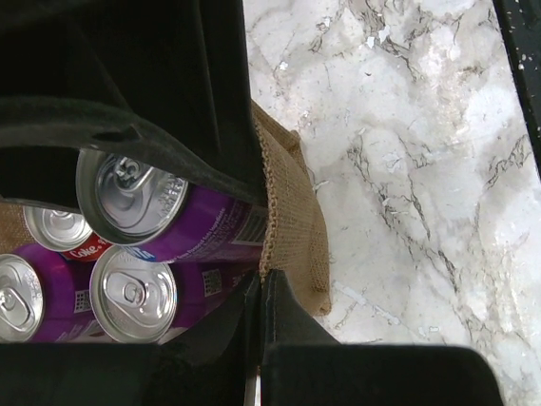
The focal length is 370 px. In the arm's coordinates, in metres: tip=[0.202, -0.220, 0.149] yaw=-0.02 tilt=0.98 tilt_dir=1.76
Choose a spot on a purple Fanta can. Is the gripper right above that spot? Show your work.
Purple Fanta can: at (166, 219)
Where the gripper would land: (321, 271)
Error right in the image ≈ -0.023 m
Error up in the image ≈ 0.022 m
Image right, in the arm's axes = (cos(yaw), sin(yaw)) = (cos(-0.02), sin(-0.02)) = (1.000, -0.020)
Image up, in the arm's axes = (-sin(yaw), cos(yaw)) = (0.020, 1.000)
Move = error right × image right + error up × image up = -0.023 × (1.000, -0.020) + 0.022 × (0.020, 1.000) = (-0.023, 0.022) m
New position = tip + move = (0.202, -0.220) + (-0.023, 0.022) = (0.179, -0.198) m
Length of the move = √((-0.023)² + 0.022²) = 0.032 m
Lined up (within 0.02 m)? 0.032 ≥ 0.02, so no
